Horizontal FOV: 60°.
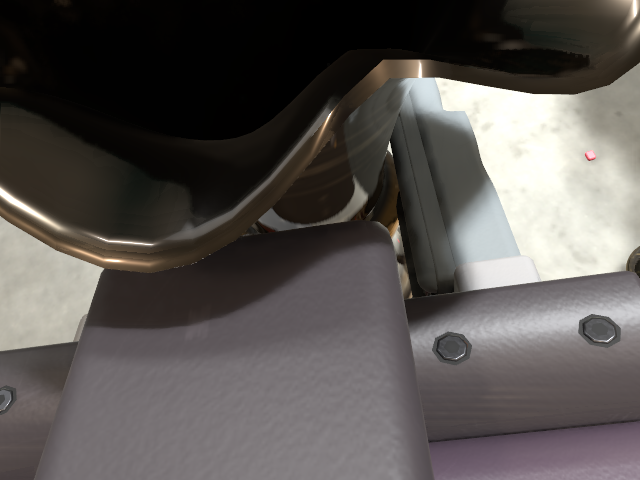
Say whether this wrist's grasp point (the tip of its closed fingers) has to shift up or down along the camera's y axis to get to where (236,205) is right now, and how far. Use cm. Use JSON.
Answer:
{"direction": "down", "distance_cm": 3.2}

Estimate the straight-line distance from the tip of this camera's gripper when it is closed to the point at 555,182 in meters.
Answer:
0.735

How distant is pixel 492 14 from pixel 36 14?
0.067 metres

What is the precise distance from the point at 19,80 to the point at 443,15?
0.191ft

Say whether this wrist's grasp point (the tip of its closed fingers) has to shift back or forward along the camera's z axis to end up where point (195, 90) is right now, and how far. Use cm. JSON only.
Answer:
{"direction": "back", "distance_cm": 3.5}

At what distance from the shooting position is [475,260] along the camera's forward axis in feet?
0.295

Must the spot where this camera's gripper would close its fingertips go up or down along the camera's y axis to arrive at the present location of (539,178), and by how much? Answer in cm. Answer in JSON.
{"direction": "up", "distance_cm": 5.5}

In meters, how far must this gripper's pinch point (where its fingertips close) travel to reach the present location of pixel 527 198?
0.711

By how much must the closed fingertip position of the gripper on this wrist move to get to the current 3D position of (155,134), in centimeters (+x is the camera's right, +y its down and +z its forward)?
(-1.5, 2.3, -9.2)

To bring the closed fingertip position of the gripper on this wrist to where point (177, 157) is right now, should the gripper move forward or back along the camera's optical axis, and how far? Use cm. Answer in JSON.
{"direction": "back", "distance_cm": 9.9}

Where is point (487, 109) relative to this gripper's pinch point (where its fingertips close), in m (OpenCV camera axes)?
(0.266, -0.170, 0.713)

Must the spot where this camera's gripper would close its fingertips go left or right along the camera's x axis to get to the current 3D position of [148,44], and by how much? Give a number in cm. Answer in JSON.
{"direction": "left", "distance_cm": 2.9}

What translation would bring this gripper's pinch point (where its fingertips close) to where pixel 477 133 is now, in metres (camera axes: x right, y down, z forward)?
(0.246, -0.129, 0.698)

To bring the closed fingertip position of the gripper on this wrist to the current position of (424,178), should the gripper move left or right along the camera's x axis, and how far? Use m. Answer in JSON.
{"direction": "right", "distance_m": 0.024}

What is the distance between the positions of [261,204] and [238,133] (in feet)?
0.326

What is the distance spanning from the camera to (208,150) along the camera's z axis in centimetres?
5.7

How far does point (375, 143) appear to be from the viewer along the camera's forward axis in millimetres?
96

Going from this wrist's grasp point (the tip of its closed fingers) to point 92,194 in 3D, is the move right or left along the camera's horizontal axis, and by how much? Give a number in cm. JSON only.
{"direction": "left", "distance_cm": 1.6}

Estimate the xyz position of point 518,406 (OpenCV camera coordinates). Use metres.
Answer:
(0.022, 0.019, 0.063)

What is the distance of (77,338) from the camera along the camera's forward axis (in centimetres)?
9.2
